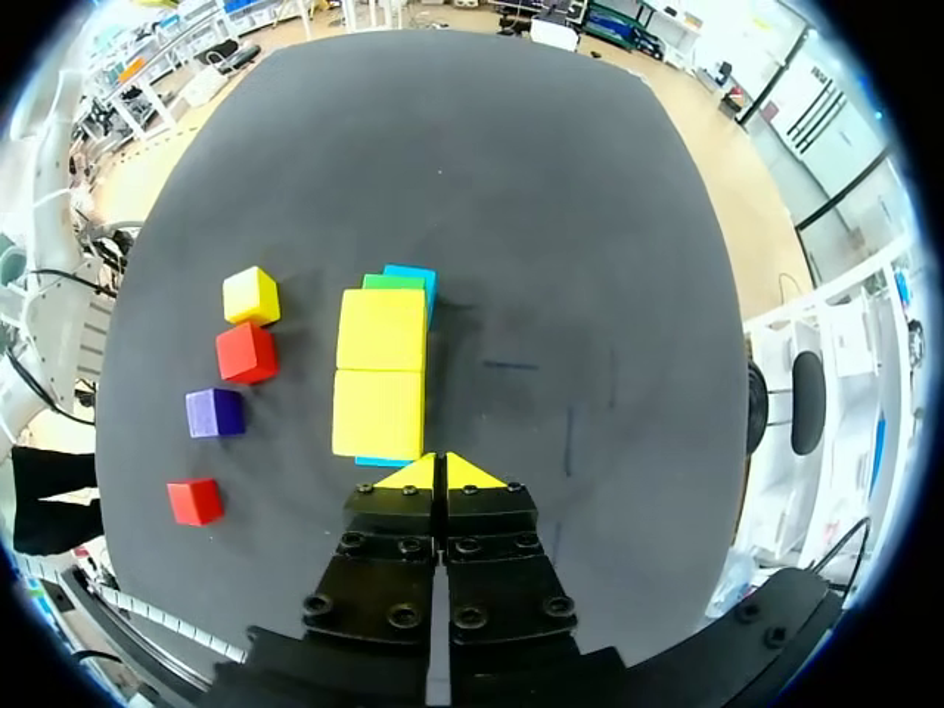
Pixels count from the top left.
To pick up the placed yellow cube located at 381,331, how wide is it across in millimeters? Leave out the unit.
30

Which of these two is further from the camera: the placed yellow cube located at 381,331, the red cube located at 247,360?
red cube

